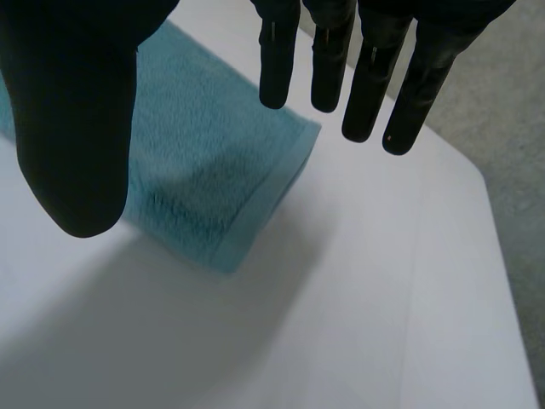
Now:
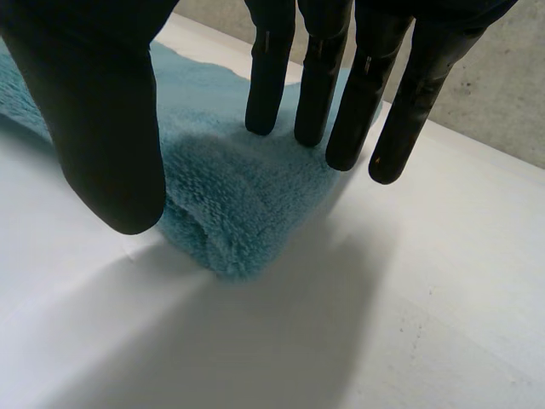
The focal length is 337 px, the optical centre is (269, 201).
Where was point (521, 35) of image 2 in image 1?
out of view
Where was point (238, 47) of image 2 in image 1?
out of view
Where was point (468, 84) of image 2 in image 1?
out of view
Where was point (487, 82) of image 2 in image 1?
out of view
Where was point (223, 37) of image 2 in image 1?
out of view
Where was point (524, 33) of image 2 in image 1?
out of view
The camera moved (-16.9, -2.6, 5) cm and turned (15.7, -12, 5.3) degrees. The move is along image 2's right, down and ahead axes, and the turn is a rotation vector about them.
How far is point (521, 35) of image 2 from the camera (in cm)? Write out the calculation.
Same point in image 1: out of view, so can't triangulate
Depth ≈ 51.3 cm
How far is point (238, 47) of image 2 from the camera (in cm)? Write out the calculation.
Same point in image 1: out of view, so can't triangulate
Depth ≈ 70.3 cm
